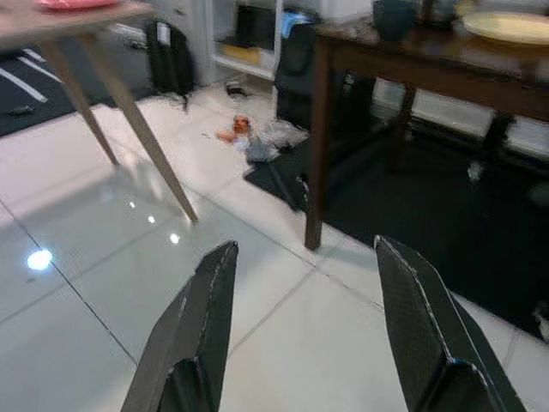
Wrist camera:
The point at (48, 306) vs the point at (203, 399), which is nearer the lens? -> The point at (203, 399).
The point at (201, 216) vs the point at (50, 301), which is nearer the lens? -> The point at (50, 301).
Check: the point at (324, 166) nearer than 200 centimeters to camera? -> Yes.
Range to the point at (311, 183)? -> 93.3 centimeters.
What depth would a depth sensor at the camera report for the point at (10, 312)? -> 101.9 centimeters.
